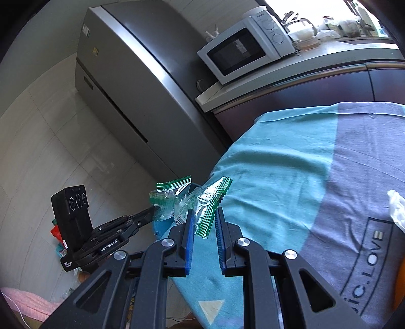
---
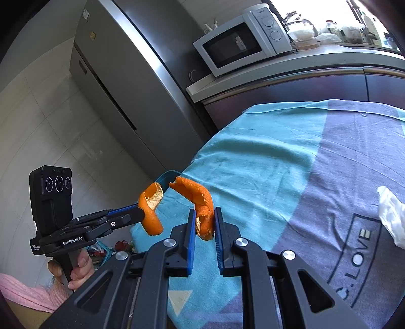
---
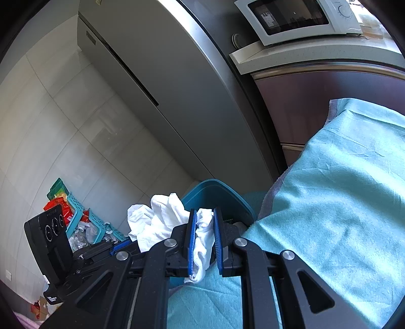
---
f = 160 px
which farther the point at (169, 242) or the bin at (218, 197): the bin at (218, 197)
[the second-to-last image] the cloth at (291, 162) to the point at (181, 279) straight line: 20.7 cm
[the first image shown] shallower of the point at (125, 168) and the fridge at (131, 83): the fridge at (131, 83)
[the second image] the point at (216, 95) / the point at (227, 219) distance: 59.0 cm
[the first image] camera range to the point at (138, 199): 139.1 cm
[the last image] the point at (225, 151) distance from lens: 76.8 cm
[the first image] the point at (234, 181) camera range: 28.5 cm
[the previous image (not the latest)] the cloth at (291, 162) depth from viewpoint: 19.0 cm
